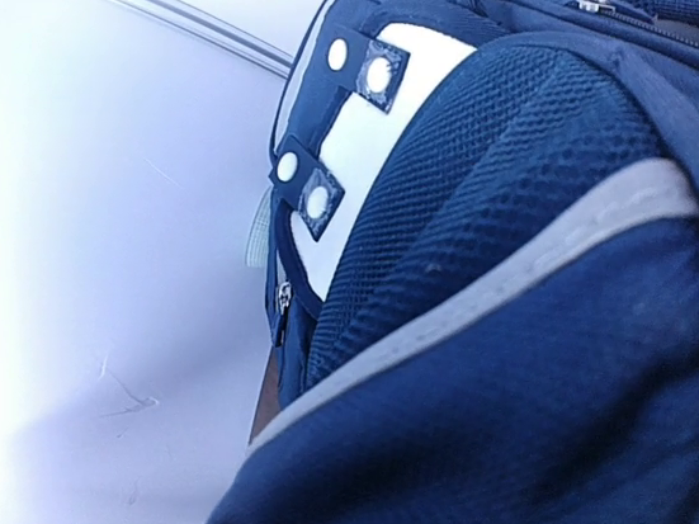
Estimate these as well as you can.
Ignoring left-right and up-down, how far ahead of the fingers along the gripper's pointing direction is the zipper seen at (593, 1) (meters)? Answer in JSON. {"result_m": 0.065}
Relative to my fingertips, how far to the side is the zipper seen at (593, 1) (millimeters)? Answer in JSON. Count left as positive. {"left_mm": -55}
